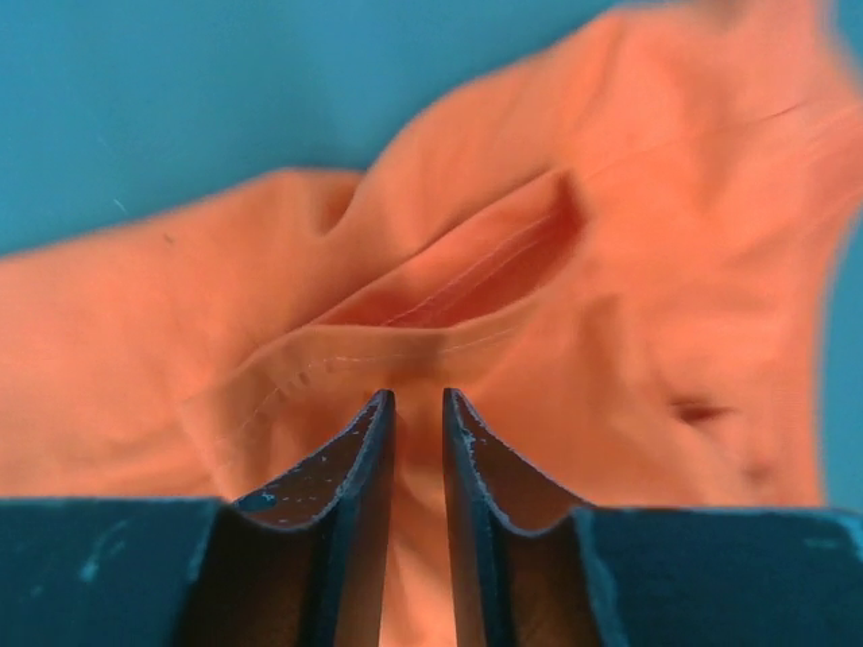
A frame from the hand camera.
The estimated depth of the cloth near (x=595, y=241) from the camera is 15.8 centimetres.
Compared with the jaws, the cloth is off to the right.
